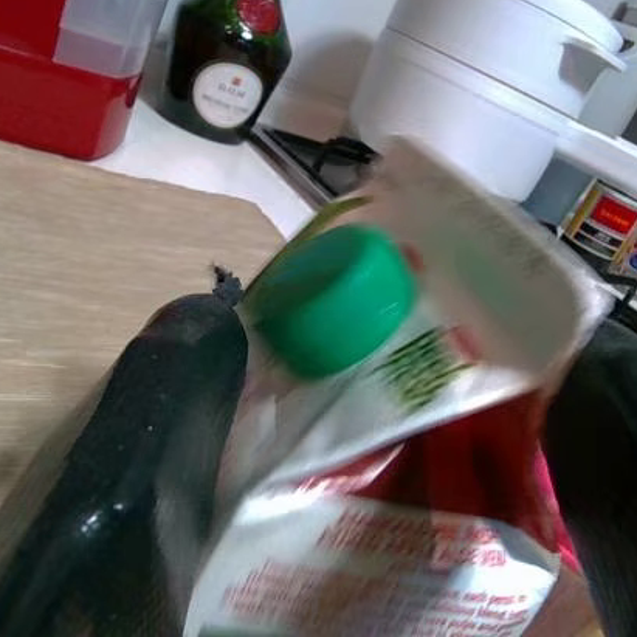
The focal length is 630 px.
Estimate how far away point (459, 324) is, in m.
0.089
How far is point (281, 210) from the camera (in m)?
0.446
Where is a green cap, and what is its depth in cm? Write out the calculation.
Pixel: (335, 295)
Edges: (271, 346), (396, 248)
Size in the image = sqrt((396 - 271)**2 + (346 - 248)**2) = 159 px
Real size ~ 2.4 cm
Depth = focal length * real size / size in the image = 630 * 2.4 / 159 = 9.5 cm
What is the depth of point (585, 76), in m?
0.492
